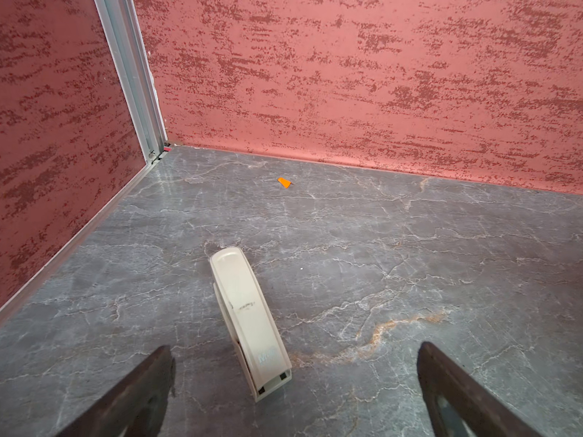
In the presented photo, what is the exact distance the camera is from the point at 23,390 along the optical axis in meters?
0.170

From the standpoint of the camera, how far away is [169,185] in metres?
0.346

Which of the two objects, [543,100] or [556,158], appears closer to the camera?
[543,100]

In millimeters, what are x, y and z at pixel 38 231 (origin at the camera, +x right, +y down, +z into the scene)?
(-288, 13, 283)

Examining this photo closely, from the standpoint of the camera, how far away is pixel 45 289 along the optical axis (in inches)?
8.76

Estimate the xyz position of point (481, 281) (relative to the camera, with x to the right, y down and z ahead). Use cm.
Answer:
(20.7, 6.4, 26.5)

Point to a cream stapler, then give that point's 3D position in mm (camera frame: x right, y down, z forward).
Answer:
[247,321], at (-31, 68, 173)

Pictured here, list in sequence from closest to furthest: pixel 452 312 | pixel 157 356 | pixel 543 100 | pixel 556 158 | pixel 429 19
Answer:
pixel 157 356 < pixel 452 312 < pixel 429 19 < pixel 543 100 < pixel 556 158

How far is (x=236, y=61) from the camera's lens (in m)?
0.372

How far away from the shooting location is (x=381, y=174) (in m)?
0.410

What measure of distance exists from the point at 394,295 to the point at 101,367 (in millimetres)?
251

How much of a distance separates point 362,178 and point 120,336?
1.155 ft

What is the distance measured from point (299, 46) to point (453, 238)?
1.064 feet

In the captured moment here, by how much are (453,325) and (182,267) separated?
0.265 m

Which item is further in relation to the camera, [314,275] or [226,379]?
[314,275]

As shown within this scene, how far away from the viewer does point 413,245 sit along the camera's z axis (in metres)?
0.296

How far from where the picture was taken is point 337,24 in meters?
0.330

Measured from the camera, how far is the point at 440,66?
34.6cm
